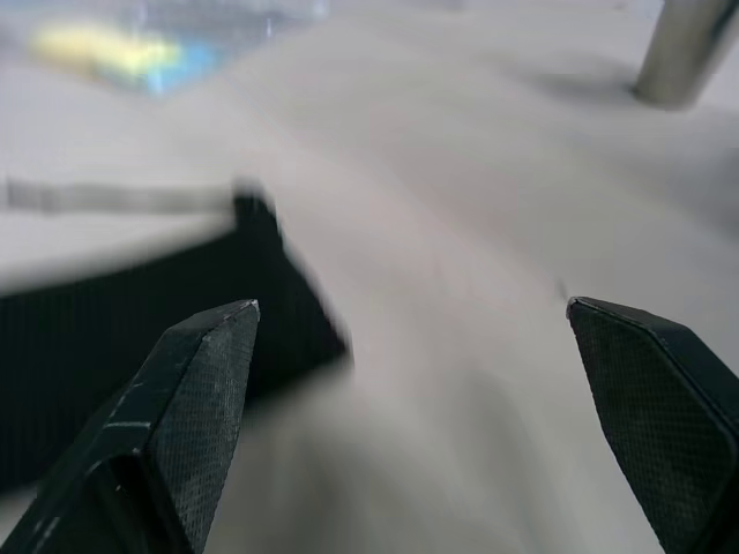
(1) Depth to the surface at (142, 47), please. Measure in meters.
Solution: Around 0.35 meters.
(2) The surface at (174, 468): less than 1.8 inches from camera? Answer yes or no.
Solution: no
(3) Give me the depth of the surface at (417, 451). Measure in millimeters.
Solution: It's roughly 130 millimeters from the lens.
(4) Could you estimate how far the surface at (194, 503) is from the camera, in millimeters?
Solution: Its depth is about 66 millimeters.
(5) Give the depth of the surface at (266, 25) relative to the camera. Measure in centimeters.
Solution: 41 centimeters.
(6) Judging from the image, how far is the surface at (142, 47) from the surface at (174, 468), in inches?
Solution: That's roughly 15 inches.
